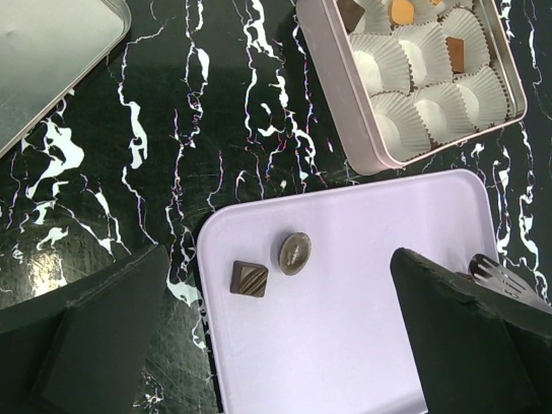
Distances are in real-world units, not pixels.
distance the spot at pixel (229, 228) and the spot at pixel (274, 94)
Roughly is fine. Write numbers in words.
Thirteen centimetres.

How far does the camera sit from the spot at pixel (82, 23)? Roughly is fine. Write numbers in words.
Thirty centimetres.

Pick the nearer of the spot at pixel (274, 94) and the spot at pixel (51, 67).
The spot at pixel (51, 67).

